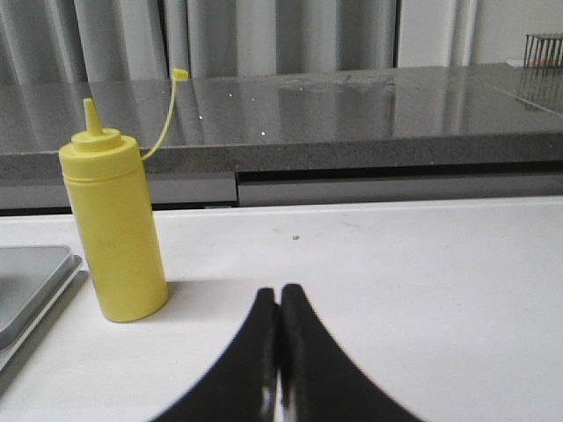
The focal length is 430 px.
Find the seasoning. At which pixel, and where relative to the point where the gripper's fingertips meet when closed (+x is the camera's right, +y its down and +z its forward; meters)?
(114,229), offset (-0.128, -0.010, 0.215)

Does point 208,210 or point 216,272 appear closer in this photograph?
point 216,272

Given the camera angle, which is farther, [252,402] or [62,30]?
[62,30]

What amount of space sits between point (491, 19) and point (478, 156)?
681mm

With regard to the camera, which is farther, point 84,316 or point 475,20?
point 475,20

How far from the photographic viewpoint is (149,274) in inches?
14.31

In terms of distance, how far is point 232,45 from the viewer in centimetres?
116.9

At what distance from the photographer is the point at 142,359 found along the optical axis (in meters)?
0.356

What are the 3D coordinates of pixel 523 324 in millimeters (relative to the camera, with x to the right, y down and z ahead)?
(206, 105, 369)

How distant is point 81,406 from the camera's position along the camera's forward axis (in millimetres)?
318

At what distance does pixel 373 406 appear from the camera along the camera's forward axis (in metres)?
0.064

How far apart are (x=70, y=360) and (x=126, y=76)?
977 millimetres

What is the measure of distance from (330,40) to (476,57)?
369 millimetres

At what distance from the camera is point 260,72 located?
1.168 m

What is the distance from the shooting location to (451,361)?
337 millimetres

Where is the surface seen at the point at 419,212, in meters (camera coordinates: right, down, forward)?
(0.183, 0.015, 0.567)

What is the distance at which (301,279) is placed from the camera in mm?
449

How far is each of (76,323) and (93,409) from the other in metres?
0.106
